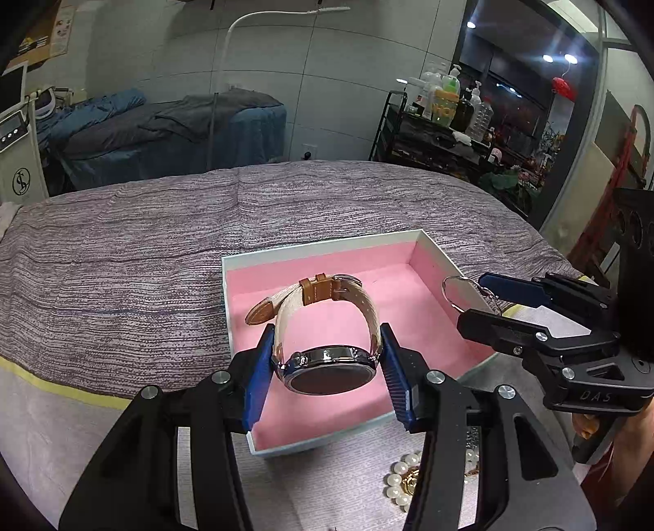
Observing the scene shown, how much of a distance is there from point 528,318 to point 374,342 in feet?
0.83

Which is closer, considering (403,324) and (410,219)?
(403,324)

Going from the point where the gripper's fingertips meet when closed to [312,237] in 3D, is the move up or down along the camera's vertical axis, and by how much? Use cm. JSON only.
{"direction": "up", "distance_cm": 6.6}

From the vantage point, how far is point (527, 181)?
181.8cm

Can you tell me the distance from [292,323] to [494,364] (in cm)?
19.5

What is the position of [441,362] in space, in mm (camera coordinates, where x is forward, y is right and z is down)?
(193, 101, 86)

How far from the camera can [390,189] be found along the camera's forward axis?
0.41 m

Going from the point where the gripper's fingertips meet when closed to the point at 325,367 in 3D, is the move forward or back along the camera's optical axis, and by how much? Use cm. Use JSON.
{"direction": "back", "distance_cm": 3.9}

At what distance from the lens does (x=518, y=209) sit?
1671 mm

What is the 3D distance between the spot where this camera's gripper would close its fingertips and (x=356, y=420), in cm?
8.4

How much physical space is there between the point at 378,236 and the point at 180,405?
0.21 meters

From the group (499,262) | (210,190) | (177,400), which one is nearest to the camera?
(177,400)

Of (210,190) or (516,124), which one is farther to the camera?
(516,124)

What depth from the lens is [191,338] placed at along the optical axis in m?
0.18

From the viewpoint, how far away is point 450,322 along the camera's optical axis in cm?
22.2

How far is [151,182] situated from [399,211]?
0.44 metres

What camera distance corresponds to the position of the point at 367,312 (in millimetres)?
122

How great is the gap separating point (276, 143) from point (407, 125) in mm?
608

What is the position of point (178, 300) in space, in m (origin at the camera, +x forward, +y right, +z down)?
(0.208, -0.141, 0.034)

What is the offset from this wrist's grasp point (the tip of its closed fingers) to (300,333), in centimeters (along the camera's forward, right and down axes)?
(7.4, -2.2, 2.3)

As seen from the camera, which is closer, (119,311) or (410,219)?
(119,311)

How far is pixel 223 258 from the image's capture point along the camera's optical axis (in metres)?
0.19

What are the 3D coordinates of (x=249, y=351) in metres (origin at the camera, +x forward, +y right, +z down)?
(0.094, -0.031, 0.036)

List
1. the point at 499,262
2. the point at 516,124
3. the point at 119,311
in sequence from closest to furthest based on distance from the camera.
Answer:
the point at 119,311 < the point at 499,262 < the point at 516,124

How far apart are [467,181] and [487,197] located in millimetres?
327

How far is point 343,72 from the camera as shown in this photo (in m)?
1.02

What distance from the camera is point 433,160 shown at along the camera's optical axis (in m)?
0.75
